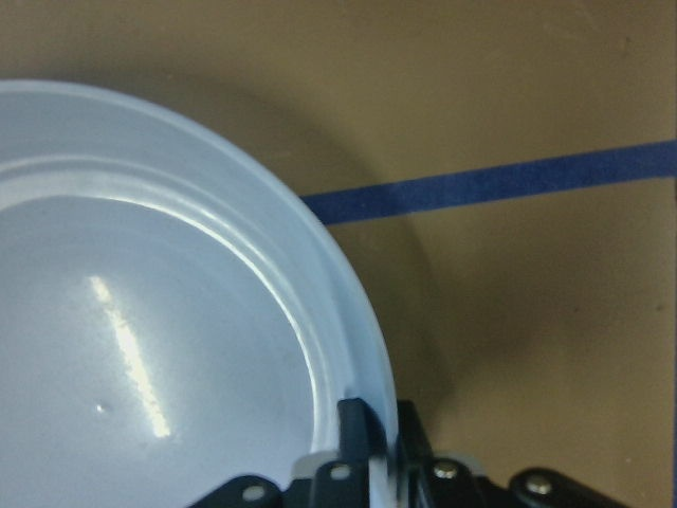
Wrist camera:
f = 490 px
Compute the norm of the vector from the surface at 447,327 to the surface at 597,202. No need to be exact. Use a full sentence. The actual distance between the surface at 447,327 and the surface at 597,202 is close to 0.06 m.
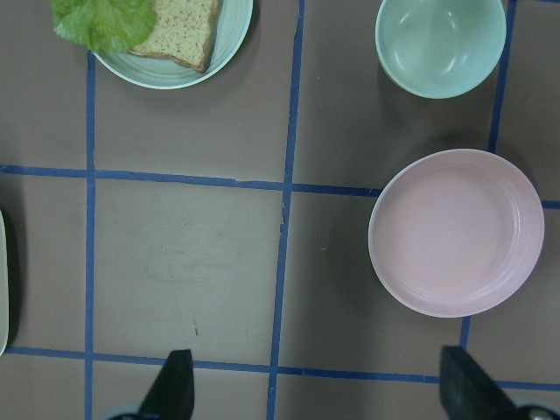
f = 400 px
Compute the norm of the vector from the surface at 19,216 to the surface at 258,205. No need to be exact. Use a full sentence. The actual distance between the surface at 19,216 and the surface at 258,205 is close to 0.30 m.
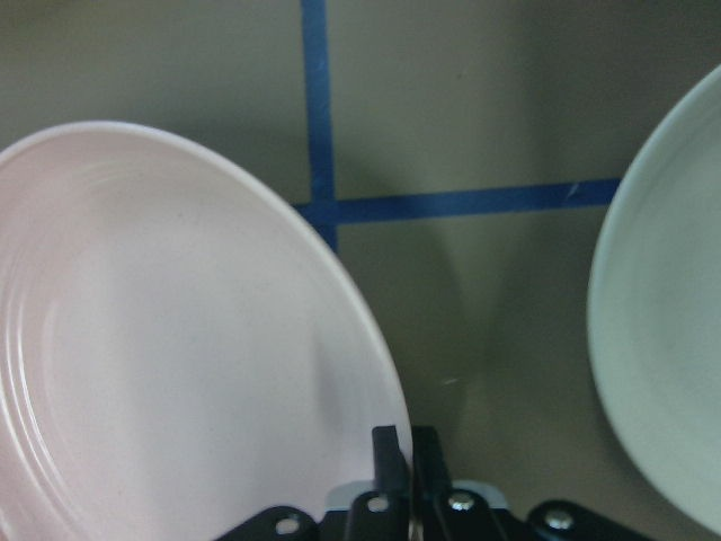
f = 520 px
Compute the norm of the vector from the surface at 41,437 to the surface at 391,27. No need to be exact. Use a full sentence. The actual distance between the surface at 41,437 and the surface at 391,27 is close to 0.22 m.
